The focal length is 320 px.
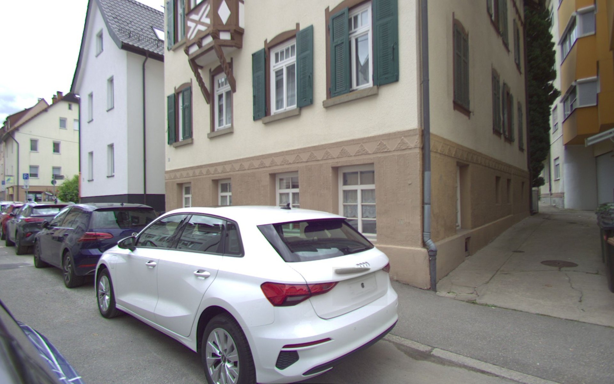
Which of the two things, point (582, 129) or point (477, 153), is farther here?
point (582, 129)

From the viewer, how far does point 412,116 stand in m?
5.21

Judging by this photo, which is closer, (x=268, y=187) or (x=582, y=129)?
(x=268, y=187)

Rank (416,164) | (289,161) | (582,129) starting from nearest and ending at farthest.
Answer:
(416,164) → (289,161) → (582,129)

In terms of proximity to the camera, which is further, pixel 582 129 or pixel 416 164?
pixel 582 129

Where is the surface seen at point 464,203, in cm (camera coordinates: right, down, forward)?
(363, 27, 712)

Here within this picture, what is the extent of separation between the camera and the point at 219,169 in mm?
8940

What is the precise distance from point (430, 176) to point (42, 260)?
8286 millimetres

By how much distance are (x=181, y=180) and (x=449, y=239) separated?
26.6 ft

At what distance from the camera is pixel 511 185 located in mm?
11008

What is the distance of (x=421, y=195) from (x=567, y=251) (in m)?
4.35

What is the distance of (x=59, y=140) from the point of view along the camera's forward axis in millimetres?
38901

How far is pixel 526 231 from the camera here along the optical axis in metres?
9.59

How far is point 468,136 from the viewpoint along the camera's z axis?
7229mm

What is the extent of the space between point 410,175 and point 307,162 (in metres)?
2.27

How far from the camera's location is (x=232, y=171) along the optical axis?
27.9 ft

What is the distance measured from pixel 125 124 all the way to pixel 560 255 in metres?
14.9

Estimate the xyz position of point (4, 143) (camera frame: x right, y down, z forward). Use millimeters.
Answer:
(-41669, -6482, 44668)

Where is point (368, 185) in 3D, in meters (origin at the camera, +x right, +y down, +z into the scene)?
(1.25, -0.10, 6.05)

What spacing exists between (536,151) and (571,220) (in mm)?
4765

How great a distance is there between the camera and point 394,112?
5.47 metres

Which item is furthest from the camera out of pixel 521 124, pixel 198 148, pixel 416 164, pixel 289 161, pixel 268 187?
pixel 521 124

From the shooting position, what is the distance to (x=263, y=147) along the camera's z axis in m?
7.68
